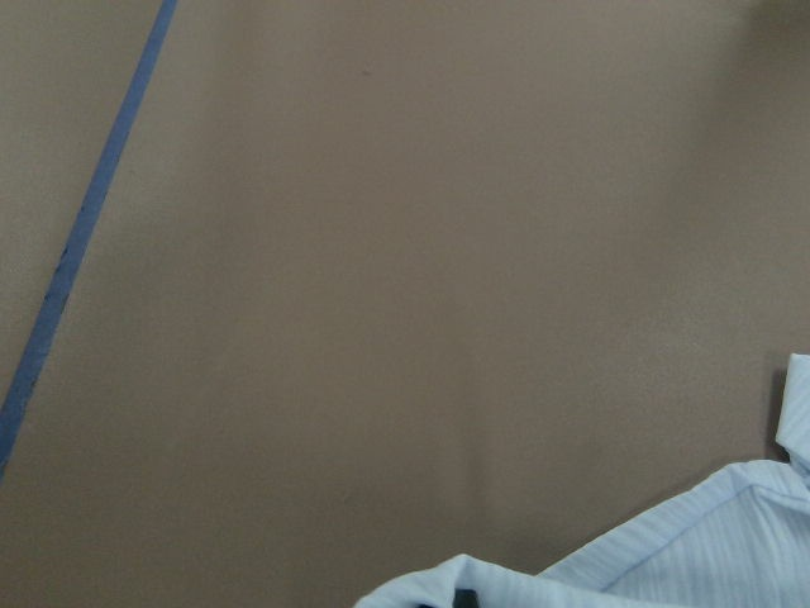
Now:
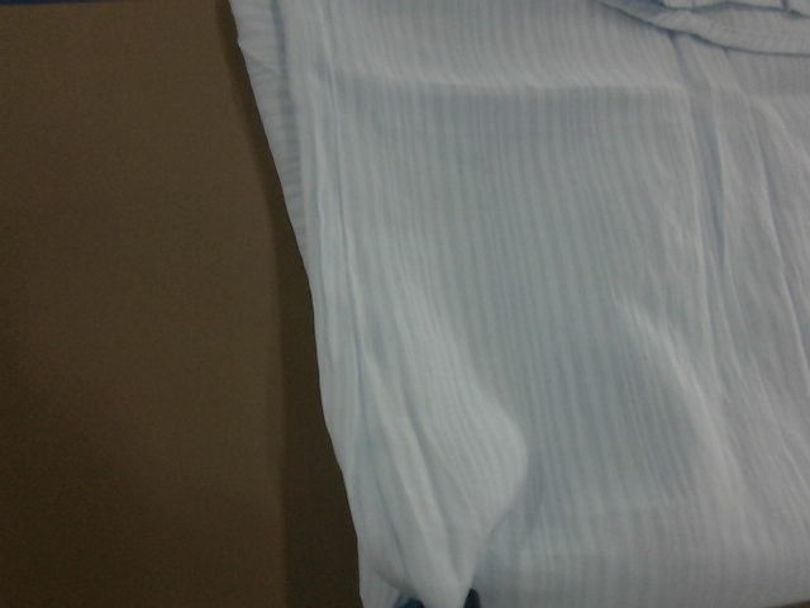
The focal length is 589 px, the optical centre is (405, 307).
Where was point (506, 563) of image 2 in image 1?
out of view
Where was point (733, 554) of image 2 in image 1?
out of view
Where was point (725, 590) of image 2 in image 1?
out of view
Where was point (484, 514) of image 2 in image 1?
out of view
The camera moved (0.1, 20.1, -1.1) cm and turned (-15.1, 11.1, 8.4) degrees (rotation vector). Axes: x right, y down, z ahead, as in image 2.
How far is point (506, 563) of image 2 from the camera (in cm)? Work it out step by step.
Match in image 1: out of view, so can't triangulate
Estimated depth ~ 17.2 cm
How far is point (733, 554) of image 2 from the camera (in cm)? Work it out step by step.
Match in image 1: out of view, so can't triangulate
Estimated depth ~ 18.4 cm
